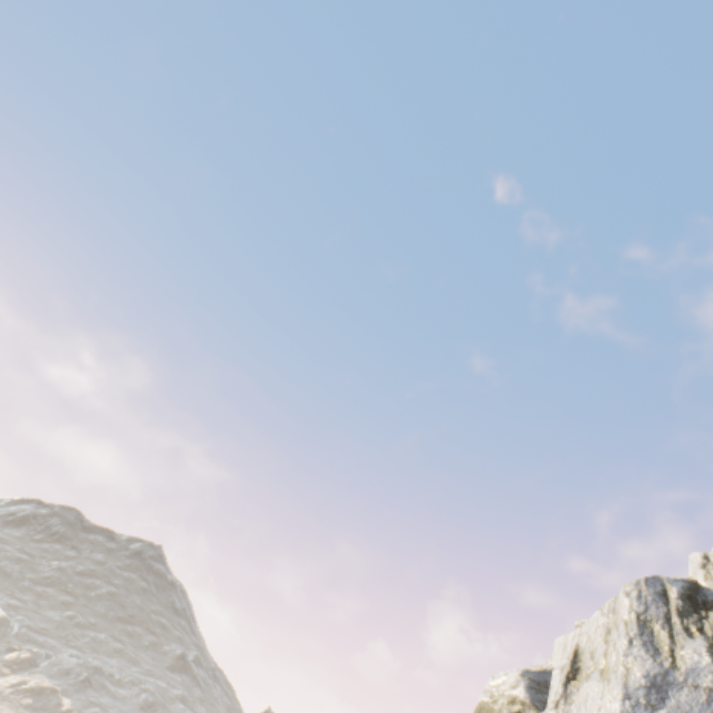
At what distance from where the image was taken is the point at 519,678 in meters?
22.4

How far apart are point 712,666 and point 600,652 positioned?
4.28 metres

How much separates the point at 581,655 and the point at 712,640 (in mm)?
5900

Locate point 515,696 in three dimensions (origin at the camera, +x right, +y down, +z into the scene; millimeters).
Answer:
(6846, 14809, 22009)

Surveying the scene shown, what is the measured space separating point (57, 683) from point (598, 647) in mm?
64424

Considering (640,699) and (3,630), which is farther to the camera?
(3,630)

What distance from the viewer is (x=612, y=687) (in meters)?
16.0

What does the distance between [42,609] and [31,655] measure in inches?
833

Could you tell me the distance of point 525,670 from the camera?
22.6 meters

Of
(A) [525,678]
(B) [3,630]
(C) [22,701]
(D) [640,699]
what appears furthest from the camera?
(B) [3,630]

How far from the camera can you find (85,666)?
62719 mm

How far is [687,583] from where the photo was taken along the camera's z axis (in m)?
18.8

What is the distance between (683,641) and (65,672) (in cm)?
6977

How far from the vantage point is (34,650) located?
60521 mm

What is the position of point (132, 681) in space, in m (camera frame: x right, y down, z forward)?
(-32.33, 46.39, 69.73)

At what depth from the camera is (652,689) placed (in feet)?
49.2

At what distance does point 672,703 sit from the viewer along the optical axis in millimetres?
14527

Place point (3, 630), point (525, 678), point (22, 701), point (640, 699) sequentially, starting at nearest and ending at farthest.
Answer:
1. point (640, 699)
2. point (525, 678)
3. point (22, 701)
4. point (3, 630)

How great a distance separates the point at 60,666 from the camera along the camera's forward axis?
2378 inches

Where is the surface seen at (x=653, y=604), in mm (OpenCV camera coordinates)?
(10196, 8556, 17595)

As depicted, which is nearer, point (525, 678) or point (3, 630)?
point (525, 678)

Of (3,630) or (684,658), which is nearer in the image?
(684,658)

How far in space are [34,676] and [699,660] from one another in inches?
2686
